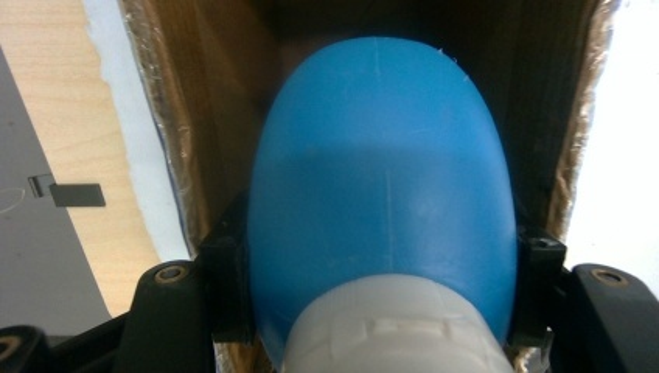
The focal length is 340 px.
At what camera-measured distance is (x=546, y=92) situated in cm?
8.4

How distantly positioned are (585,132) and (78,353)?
11.7cm

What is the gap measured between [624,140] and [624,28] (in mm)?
76

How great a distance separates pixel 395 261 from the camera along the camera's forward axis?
66mm

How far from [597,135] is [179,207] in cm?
27.7

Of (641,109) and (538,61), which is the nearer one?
(538,61)

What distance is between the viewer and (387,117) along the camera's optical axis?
70 mm

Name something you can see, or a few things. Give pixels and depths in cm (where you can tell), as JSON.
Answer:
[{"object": "blue bottle", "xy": [384, 179], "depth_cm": 6.8}, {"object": "white cap", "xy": [394, 330]}]

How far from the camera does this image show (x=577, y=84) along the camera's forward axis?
7.3cm

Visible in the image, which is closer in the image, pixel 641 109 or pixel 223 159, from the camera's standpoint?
pixel 223 159

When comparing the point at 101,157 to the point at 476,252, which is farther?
the point at 101,157

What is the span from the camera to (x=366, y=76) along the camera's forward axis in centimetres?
7.4

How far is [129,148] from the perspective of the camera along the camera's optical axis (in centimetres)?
26.1

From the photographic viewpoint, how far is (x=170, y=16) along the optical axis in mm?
79

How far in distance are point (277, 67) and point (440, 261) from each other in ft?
0.57

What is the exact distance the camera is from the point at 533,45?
8.8 centimetres

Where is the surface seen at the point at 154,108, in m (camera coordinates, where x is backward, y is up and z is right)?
(-0.078, 0.018, -0.041)

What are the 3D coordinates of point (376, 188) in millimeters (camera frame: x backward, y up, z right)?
(-68, 0, 9)
